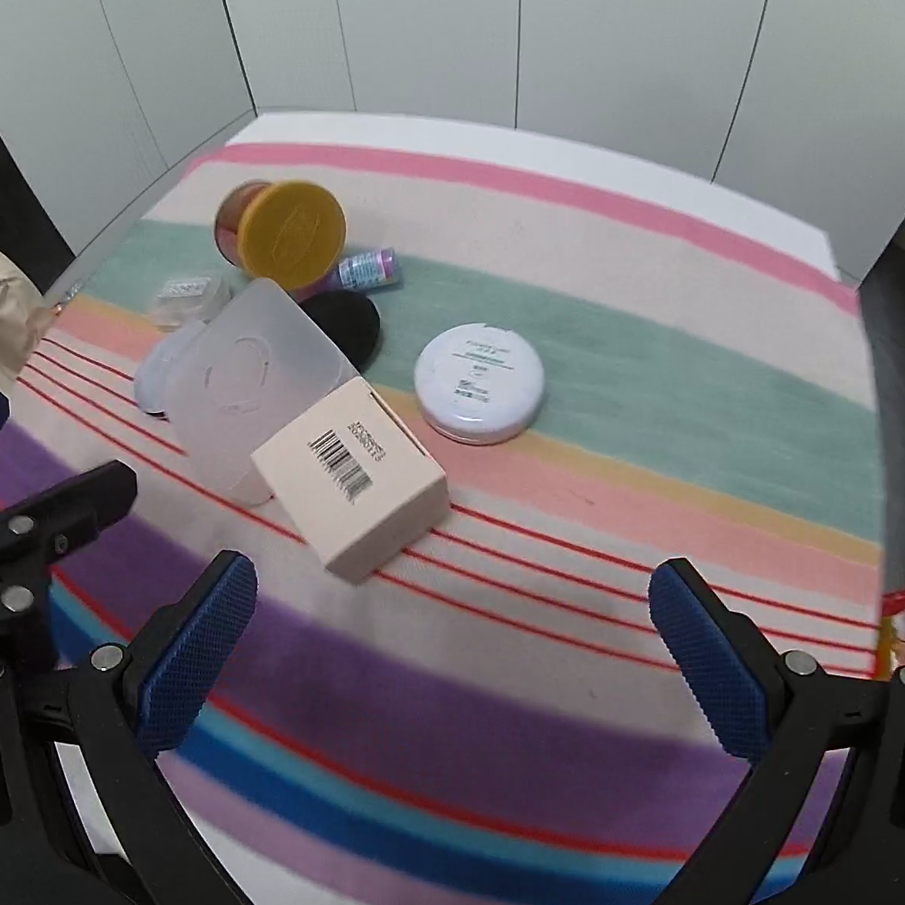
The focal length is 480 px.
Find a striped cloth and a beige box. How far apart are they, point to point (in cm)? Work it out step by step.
Striped cloth: pixel (470, 741), depth ≈ 14.7 cm
Beige box: pixel (350, 474), depth ≈ 15.3 cm
Gap across the image ≈ 10.9 cm
Depth gap = 15.3 - 14.7 = 0.6 cm
Total distance = √(gap across the image² + depth gap²) = √(10.9² + 0.6²) = 10.9 cm
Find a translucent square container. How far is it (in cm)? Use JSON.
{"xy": [260, 362], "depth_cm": 18.6}
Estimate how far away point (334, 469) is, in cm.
15.4
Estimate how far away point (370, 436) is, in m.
0.158
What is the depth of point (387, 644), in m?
0.166
